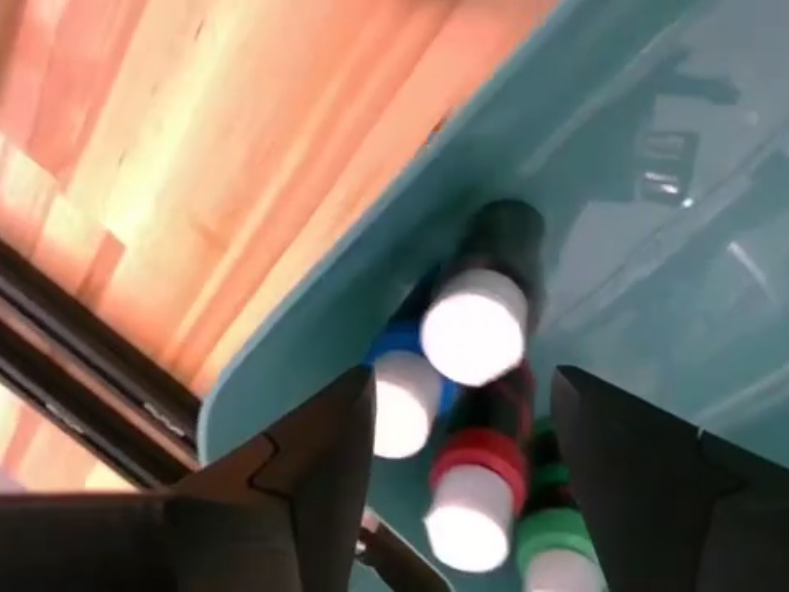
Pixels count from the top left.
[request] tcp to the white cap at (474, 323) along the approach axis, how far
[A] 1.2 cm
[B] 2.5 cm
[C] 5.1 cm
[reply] B
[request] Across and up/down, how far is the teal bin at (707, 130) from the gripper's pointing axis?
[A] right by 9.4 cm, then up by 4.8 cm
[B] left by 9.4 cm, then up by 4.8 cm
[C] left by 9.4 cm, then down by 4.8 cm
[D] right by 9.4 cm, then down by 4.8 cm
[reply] A
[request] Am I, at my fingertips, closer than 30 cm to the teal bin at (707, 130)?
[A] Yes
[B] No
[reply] A
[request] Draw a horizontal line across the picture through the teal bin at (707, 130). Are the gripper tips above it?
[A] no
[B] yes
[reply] A
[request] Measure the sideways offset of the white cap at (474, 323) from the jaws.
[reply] Right by 0.4 cm
